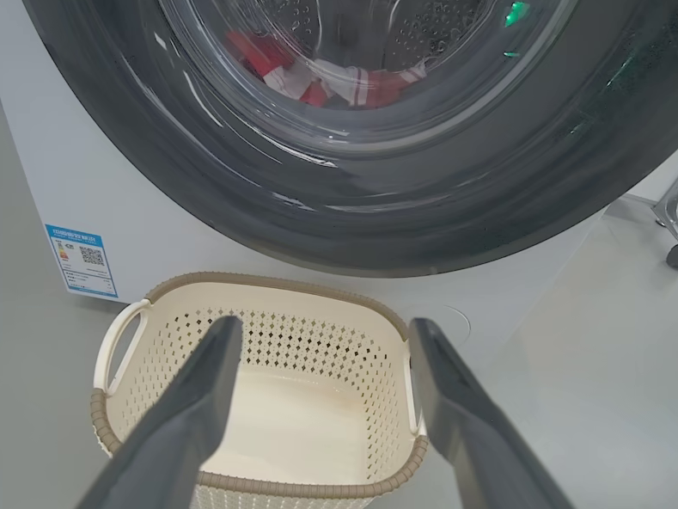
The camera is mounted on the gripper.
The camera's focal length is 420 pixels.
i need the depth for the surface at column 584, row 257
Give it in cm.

96 cm

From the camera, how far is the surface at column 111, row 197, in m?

0.44 m

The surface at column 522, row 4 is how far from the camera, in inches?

13 in

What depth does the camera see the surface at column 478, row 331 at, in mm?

540 mm

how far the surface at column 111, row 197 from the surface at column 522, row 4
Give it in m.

0.42 m

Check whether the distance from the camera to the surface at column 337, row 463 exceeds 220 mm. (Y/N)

Y

